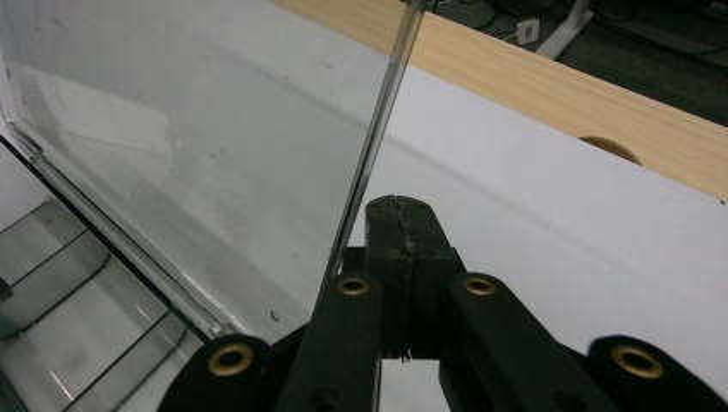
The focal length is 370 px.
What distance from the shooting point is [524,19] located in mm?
1425

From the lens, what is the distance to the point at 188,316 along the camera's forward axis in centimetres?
12.5

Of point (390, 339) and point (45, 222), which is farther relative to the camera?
point (45, 222)

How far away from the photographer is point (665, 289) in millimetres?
172

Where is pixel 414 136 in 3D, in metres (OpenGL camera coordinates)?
(0.031, 0.042, -0.226)

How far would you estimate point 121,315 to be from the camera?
16.6 centimetres

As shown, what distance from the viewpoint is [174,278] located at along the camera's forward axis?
0.131 meters

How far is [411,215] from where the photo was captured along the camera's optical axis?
0.098 metres

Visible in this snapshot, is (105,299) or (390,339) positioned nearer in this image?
(390,339)

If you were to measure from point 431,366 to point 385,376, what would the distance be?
0.020m

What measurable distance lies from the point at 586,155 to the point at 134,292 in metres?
0.249

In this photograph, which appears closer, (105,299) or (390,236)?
(390,236)

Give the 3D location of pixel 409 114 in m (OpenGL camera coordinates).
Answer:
(0.029, 0.058, -0.236)

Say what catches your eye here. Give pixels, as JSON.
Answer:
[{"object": "lid", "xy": [213, 145]}]

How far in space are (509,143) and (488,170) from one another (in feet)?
0.085

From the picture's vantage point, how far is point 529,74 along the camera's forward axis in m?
0.291

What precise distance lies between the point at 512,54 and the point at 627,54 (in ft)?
4.521

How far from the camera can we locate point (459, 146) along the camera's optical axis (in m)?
0.221
